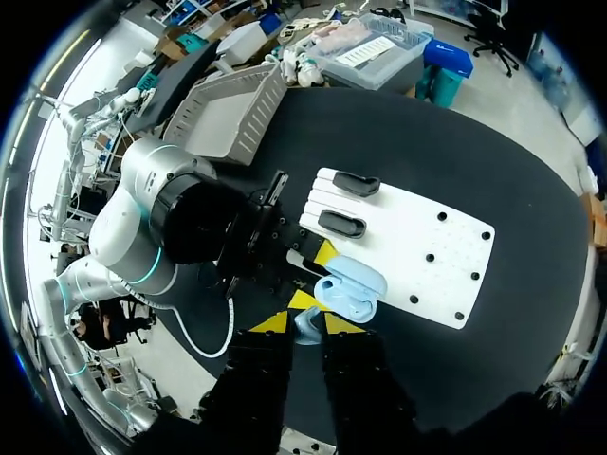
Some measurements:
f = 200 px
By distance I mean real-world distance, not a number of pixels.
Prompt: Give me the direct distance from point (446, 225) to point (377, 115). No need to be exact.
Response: 219 mm

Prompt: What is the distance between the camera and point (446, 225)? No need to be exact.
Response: 232 mm

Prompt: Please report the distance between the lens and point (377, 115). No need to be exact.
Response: 290 mm

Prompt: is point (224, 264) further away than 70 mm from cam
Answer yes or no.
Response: Yes

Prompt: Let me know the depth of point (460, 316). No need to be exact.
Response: 205 mm

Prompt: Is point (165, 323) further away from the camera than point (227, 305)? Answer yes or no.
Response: Yes

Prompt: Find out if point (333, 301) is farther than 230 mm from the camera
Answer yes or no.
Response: No

